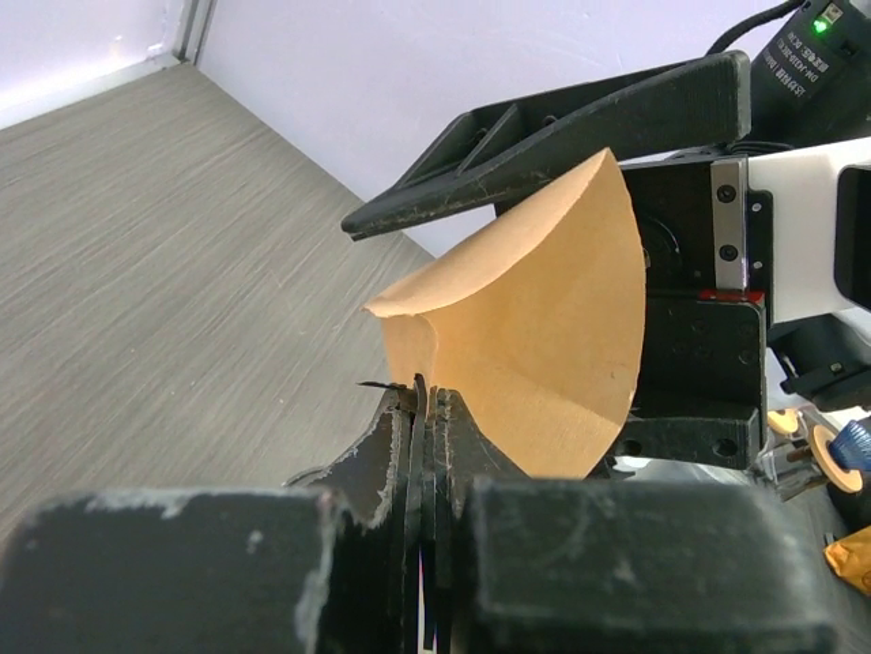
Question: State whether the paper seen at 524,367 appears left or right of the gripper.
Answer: right

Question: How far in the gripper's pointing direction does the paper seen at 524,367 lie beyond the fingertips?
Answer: 1.2cm

